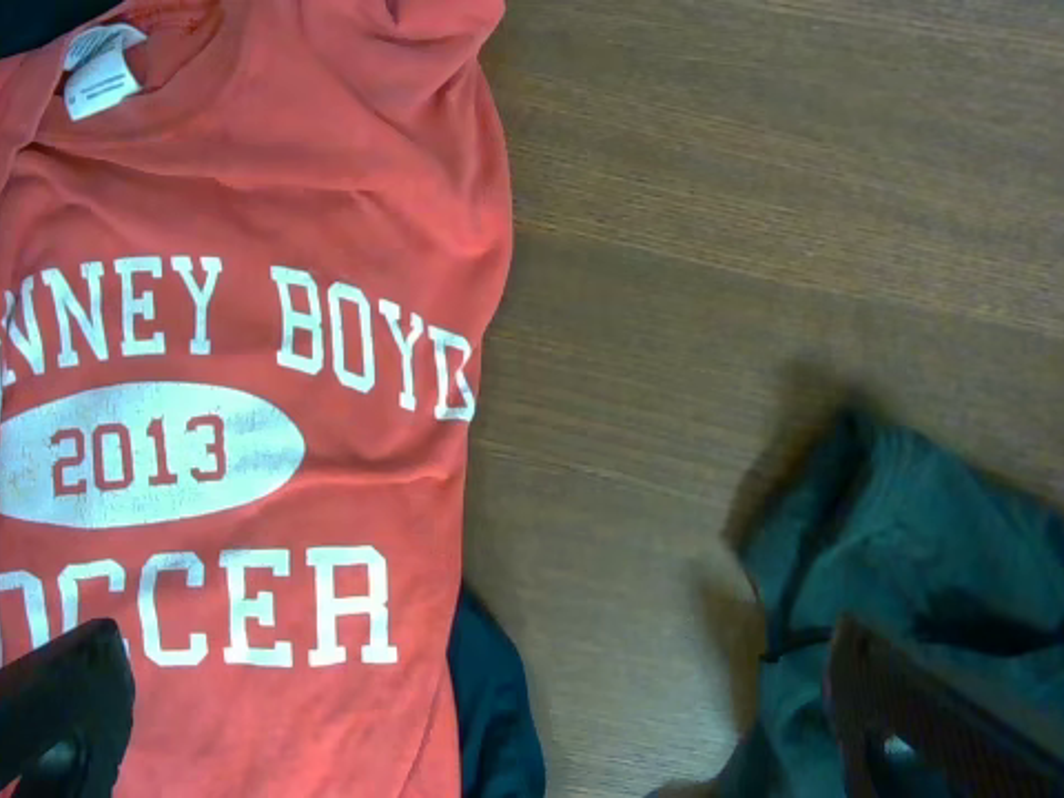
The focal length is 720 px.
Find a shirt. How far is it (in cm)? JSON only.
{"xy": [134, 311], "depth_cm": 29.9}
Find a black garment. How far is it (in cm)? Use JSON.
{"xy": [504, 761], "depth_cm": 31.1}
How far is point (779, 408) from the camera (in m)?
0.321
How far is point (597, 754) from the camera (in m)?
0.324
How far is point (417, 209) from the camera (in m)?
0.287
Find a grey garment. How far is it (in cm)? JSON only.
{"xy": [903, 544], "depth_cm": 31.3}
